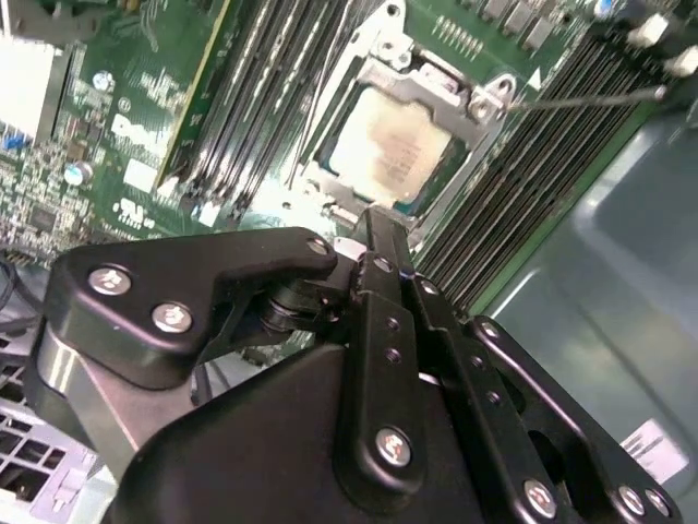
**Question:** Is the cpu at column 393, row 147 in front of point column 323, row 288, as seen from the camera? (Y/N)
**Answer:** N

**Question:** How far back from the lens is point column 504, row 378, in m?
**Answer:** around 0.113 meters

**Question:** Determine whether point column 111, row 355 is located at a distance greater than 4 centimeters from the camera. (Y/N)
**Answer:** Y

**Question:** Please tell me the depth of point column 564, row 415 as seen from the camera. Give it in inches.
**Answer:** around 4.0 inches

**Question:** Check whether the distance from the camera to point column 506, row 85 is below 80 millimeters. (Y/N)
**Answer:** N

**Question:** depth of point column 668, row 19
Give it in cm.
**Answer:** around 17.1 centimeters

